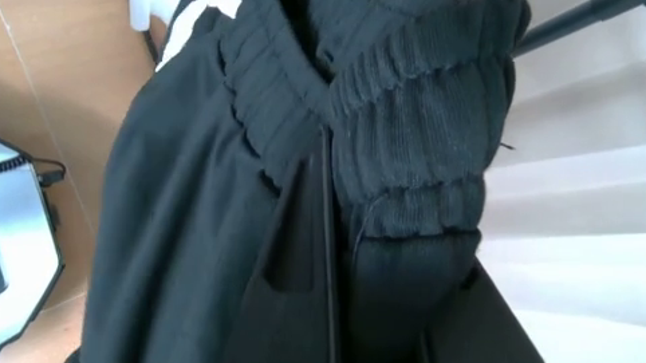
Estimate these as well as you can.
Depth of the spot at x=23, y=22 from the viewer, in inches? Roughly 43.3 inches.
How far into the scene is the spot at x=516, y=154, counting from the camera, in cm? Roughly 100.8 centimeters.
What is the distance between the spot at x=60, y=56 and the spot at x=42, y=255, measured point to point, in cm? Roughly 55.7 centimeters.
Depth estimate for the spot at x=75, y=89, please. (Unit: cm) Roughly 114.6 centimeters.
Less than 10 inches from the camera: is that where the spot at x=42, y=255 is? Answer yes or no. No.
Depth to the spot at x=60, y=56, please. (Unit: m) Roughly 1.136 meters.
